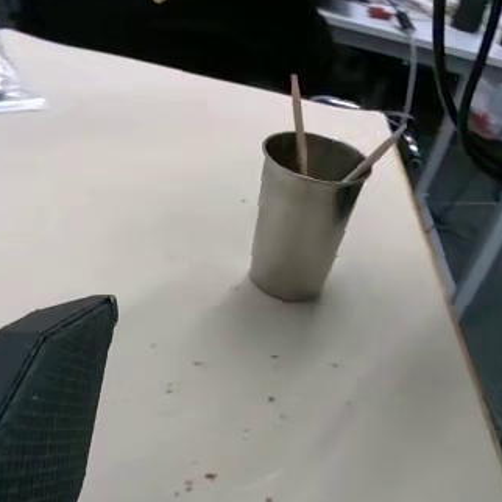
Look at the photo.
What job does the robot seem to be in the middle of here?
Possibly picking up or placing sticks
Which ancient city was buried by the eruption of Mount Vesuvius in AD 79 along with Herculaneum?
Pompeii
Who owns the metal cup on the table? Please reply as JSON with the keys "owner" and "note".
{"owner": null, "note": "The photo doesn't show who owns the cup."}
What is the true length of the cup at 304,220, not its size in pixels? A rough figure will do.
96 millimeters.
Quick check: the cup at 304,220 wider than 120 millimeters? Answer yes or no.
No.
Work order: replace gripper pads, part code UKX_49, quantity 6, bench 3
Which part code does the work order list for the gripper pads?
UKX_49
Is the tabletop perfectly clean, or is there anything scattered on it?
It isn't clean, as small brownish crumbs or specks are scattered on it.
